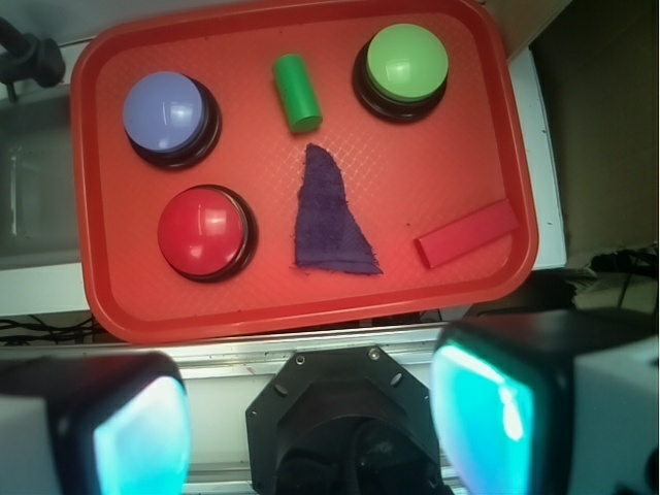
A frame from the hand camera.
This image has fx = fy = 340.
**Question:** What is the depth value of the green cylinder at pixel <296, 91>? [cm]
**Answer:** 28 centimetres

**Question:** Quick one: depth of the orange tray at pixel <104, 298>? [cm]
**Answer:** 30 centimetres

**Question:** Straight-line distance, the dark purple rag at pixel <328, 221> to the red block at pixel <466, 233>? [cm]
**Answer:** 12 centimetres

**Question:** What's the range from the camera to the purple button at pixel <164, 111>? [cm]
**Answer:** 28 centimetres

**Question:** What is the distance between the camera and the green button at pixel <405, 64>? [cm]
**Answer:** 28 centimetres

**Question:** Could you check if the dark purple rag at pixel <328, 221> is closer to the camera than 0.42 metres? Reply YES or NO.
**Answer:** YES

